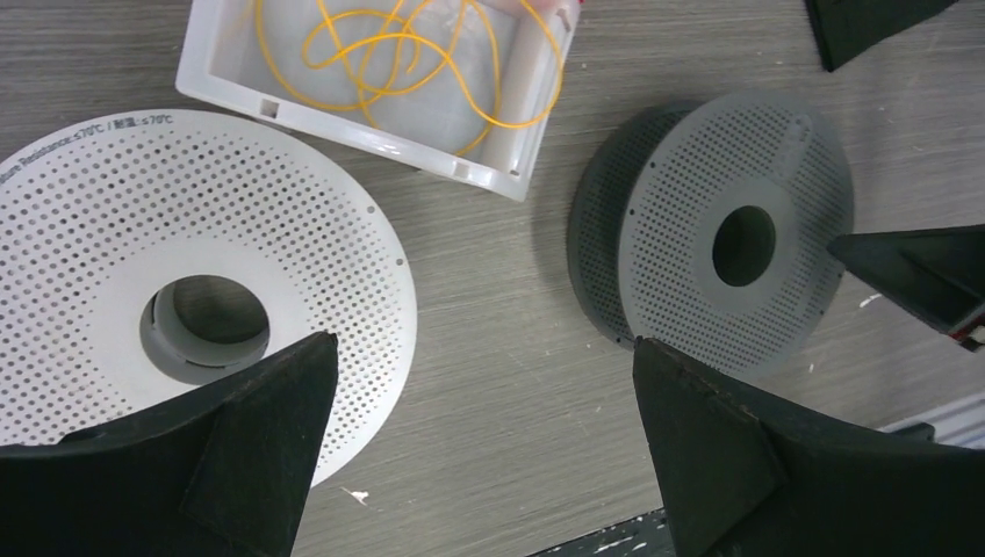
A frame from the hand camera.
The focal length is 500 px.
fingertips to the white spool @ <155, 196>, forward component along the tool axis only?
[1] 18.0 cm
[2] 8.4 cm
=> 2
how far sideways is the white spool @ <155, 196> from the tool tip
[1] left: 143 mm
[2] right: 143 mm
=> 1
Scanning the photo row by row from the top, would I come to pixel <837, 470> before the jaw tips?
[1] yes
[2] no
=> 2
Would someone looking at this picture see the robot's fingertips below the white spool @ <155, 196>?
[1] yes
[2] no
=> 1
